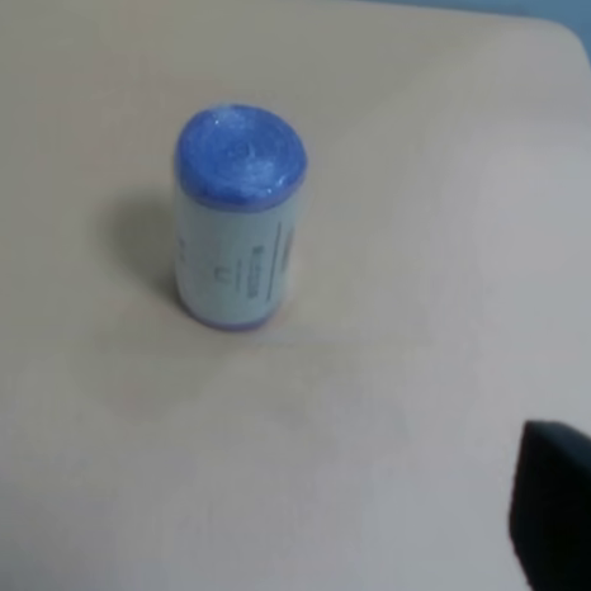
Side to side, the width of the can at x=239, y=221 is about 0.058 m.
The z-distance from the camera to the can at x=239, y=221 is 0.351 m.
